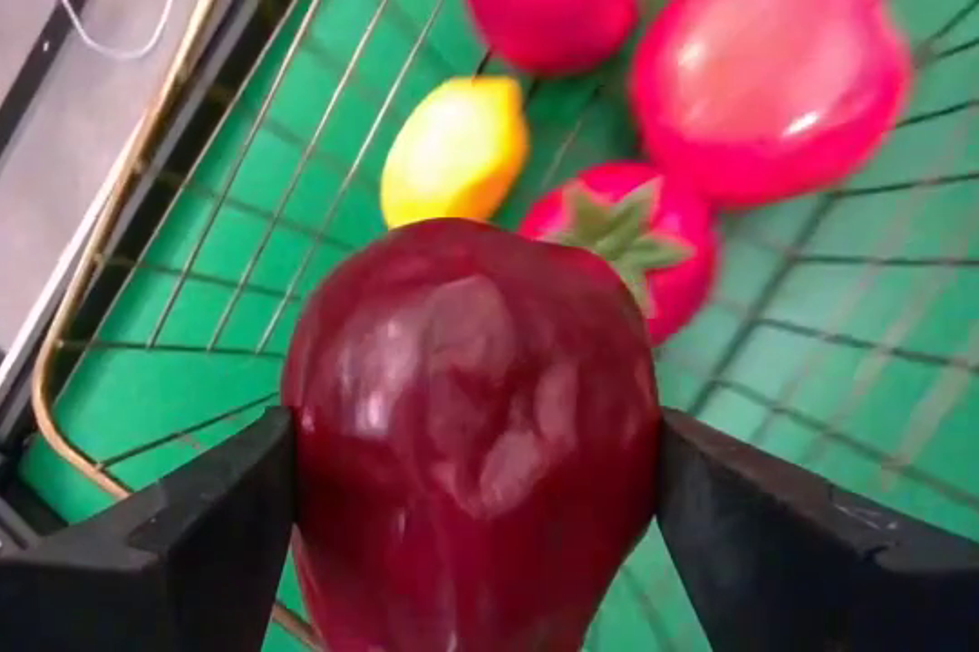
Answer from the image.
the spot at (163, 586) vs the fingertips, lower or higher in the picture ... Lower
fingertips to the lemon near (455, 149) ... 13.6 centimetres
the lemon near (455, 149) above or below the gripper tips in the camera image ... Above
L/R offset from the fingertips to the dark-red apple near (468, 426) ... Left by 0.3 centimetres
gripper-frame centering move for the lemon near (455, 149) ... Right by 0.2 centimetres / up by 4.5 centimetres
